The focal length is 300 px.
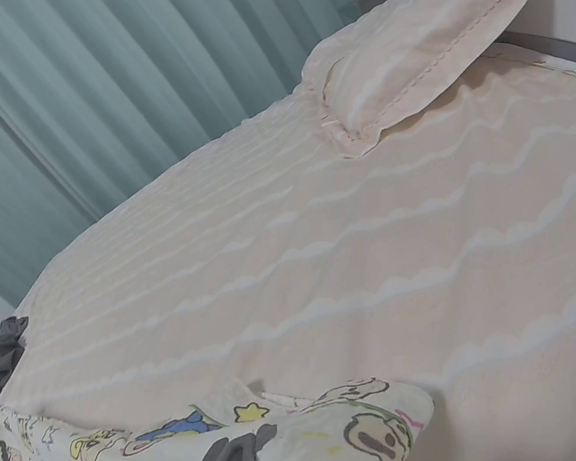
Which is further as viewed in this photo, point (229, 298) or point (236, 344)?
point (229, 298)

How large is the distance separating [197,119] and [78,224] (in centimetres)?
97.6

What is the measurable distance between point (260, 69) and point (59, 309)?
46.36 inches

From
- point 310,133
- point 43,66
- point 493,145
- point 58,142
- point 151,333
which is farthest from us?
point 58,142

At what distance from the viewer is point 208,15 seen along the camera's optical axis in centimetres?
109.7

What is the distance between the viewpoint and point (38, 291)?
96.7 cm

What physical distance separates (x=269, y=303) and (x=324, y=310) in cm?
5.7

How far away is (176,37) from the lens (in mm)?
1125

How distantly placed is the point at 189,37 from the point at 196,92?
0.780 feet

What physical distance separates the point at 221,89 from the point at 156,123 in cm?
34.2

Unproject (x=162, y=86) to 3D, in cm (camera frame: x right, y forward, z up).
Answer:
(-53.5, 123.0, 65.3)

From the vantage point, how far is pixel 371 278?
0.752ft

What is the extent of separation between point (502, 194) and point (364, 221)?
122 mm

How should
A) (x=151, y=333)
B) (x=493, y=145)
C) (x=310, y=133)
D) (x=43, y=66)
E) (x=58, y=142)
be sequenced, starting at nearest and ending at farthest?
(x=493, y=145) < (x=151, y=333) < (x=310, y=133) < (x=43, y=66) < (x=58, y=142)

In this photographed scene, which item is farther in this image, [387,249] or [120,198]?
[120,198]

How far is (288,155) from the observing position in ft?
1.718

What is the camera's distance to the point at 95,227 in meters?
1.188

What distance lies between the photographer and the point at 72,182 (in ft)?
4.646

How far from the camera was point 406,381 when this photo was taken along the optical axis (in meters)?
0.155

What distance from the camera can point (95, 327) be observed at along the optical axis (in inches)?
16.58

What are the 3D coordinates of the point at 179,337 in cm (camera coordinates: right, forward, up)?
(-11.2, 28.8, -11.0)

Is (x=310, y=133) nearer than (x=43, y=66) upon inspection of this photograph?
Yes

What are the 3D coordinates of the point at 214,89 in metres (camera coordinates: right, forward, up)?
(-0.307, 1.266, 0.624)
